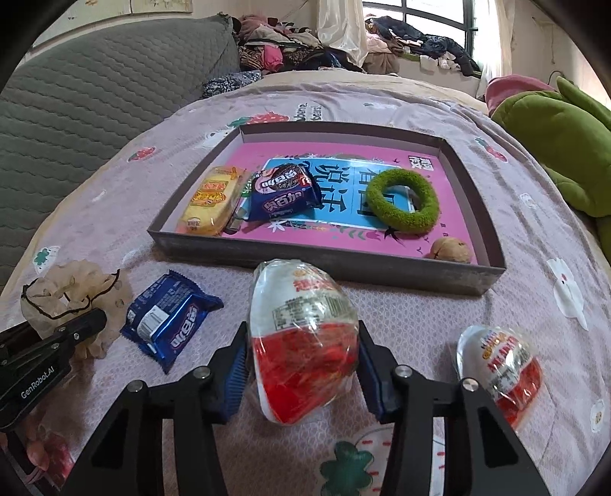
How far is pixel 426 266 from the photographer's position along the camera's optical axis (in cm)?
13.7

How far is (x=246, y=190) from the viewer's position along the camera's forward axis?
238 millimetres

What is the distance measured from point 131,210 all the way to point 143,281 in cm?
14.2

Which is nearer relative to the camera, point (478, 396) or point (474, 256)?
point (478, 396)

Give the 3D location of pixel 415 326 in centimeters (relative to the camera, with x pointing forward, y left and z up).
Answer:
(13.8, -7.3, -3.9)

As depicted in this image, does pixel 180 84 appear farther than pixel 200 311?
Yes

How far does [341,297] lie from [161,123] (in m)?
0.738

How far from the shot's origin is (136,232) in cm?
21.7

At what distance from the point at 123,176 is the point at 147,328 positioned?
0.370 meters

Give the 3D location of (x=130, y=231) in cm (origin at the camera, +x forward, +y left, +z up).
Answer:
(21.8, 20.4, 4.2)

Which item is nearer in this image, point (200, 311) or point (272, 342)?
point (272, 342)

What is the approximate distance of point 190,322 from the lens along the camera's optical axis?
0.145 metres

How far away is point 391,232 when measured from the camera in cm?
18.6

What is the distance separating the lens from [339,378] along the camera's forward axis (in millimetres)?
81

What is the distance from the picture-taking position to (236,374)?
0.271 feet

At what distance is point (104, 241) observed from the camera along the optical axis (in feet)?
0.695

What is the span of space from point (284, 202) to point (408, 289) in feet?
0.395
